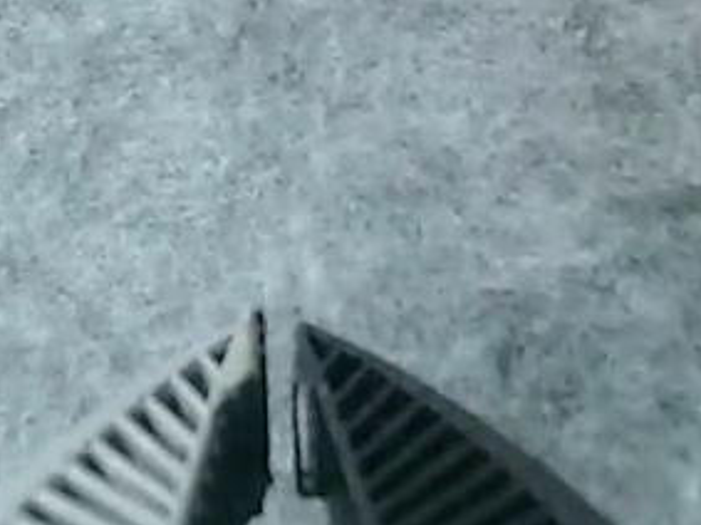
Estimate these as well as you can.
When you look at this picture and think about how far things are from the camera, which would you say is nearer, the spot at (x=348, y=439) or the spot at (x=40, y=189)? -> spot at (x=348, y=439)
how far away is the spot at (x=251, y=246) from the camera in this shot
(Unit: cm) A rough figure will do. -> 20
Give me the depth of the spot at (x=26, y=125). (Unit: cm) A rough figure will do. -> 21
depth of the spot at (x=65, y=248)
(Unit: cm) A rough figure will do. -> 20
